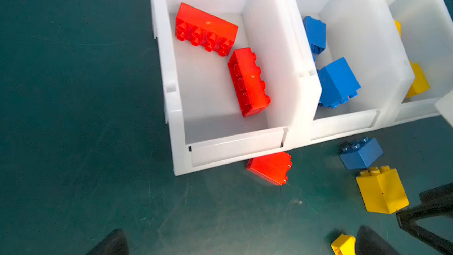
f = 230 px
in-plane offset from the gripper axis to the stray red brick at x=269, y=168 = 3.2 cm to the right, 7.5 cm down
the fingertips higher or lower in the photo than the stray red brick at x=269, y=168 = lower
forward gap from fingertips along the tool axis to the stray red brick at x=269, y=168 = 11.7 cm
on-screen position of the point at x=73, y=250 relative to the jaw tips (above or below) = below
